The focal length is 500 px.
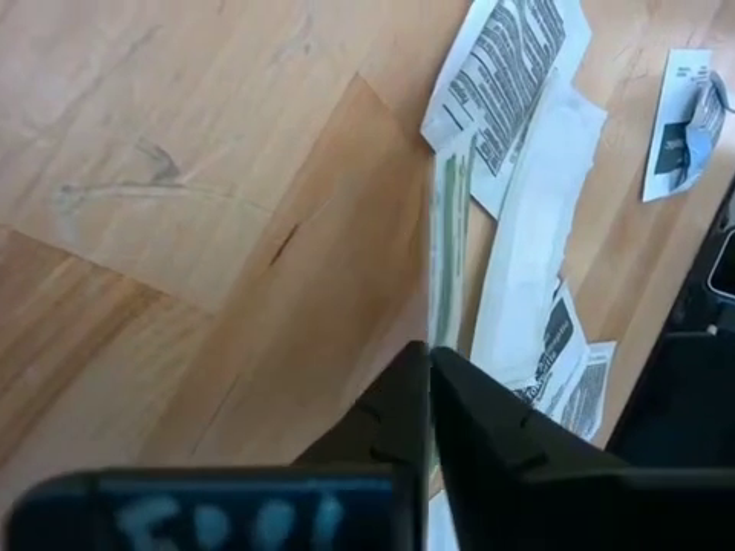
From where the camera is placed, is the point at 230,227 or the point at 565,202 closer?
the point at 230,227

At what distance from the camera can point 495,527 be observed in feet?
0.206

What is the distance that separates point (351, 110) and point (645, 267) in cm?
19.9

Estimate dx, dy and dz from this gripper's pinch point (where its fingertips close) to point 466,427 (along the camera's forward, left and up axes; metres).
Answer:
(-0.034, -0.001, -0.003)

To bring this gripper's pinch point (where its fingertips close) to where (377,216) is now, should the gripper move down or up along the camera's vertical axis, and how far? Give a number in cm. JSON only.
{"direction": "up", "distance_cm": 3.2}

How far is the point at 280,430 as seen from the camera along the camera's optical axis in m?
0.100

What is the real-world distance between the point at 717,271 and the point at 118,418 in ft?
1.038

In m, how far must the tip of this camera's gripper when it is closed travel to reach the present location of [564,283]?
0.085

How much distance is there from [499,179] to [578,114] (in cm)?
3.9

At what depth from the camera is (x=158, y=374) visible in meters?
0.078

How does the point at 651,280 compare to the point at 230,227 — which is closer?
the point at 230,227

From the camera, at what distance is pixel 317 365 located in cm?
10.2

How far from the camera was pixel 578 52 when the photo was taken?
0.131m

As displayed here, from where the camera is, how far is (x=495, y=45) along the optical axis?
10.7 cm

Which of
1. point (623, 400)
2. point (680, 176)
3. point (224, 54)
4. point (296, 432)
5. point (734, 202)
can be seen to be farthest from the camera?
point (734, 202)

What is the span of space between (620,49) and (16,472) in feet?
0.585

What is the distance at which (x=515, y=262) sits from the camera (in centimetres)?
13.9

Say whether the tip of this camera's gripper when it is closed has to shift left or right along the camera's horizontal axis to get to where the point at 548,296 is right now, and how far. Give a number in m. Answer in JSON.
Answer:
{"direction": "right", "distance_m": 0.045}

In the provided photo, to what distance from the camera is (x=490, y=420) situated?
2.79 inches

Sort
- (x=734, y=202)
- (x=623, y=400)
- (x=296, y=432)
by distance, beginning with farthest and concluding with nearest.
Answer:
(x=734, y=202)
(x=623, y=400)
(x=296, y=432)

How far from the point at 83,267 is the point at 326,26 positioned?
51 millimetres

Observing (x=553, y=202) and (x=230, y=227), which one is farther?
(x=553, y=202)

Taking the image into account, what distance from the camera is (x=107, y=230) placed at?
0.067 meters

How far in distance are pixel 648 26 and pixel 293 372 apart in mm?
158

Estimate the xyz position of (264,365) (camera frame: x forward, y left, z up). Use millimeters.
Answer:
(92, 19, -17)

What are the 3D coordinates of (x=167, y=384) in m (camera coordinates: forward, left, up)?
(0.080, 0.032, -0.018)

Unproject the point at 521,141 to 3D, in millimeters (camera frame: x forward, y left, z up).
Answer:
(125, -39, 34)
